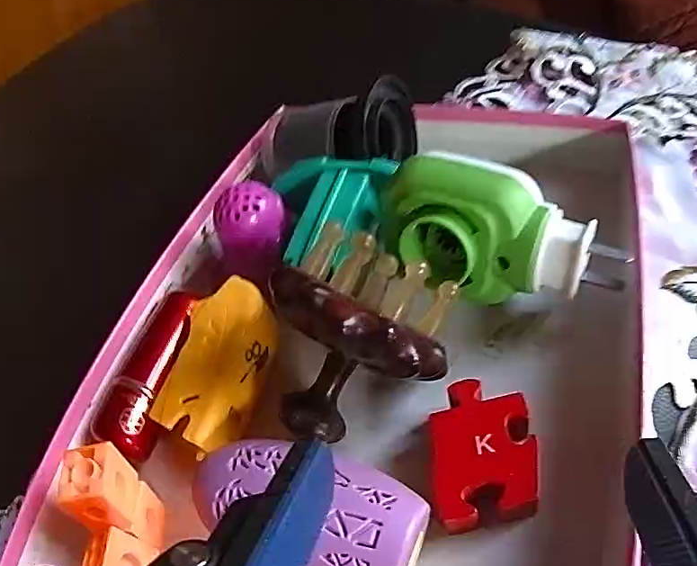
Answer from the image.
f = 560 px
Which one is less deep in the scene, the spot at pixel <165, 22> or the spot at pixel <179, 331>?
Pretty sure it's the spot at pixel <179, 331>.

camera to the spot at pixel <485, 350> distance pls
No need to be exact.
Estimated at 196 millimetres.

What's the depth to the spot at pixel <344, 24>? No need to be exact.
Estimated at 455 millimetres.

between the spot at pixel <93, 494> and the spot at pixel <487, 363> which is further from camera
That's the spot at pixel <487, 363>.

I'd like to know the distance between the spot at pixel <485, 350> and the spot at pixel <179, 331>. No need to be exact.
Best guess: 117 millimetres.

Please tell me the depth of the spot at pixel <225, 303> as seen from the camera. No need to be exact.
Around 204 millimetres.

